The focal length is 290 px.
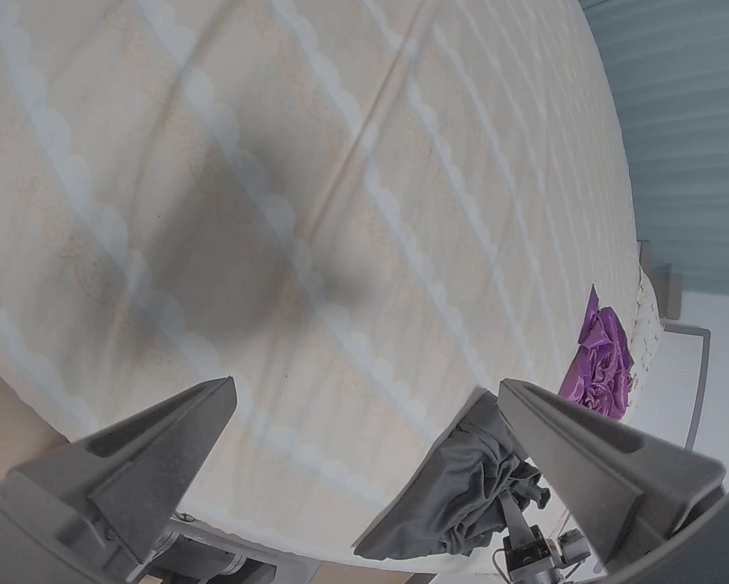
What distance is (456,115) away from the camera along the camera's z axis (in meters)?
0.21

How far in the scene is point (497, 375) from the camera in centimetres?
30.9

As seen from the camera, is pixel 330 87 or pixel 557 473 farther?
pixel 330 87

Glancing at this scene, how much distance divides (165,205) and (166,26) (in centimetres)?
9.4

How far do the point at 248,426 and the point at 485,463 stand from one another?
0.24 metres

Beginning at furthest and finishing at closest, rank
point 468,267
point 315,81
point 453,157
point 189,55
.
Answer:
point 468,267 > point 453,157 > point 315,81 > point 189,55

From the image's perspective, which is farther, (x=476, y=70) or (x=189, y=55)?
(x=476, y=70)

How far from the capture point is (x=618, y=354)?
0.49 metres

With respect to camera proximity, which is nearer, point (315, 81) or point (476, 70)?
point (315, 81)

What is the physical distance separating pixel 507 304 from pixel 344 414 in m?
0.21

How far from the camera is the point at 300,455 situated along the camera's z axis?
0.591 feet

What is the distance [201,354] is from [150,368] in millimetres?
27

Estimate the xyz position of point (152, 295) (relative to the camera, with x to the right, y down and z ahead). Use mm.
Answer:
(-100, 5, 118)

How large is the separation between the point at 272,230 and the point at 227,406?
0.294 feet

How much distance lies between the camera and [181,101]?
10.4 cm

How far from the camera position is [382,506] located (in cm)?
23.6

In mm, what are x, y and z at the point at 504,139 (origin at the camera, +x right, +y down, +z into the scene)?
(148, -156, 255)

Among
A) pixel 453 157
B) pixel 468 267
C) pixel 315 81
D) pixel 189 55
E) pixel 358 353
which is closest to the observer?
pixel 189 55

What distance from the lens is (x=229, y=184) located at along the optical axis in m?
0.13

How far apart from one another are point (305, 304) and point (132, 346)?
0.307 ft

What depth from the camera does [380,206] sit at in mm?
182

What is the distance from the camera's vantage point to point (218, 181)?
0.408 ft

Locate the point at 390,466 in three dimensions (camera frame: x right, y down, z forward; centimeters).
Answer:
(2.2, 15.0, 23.2)
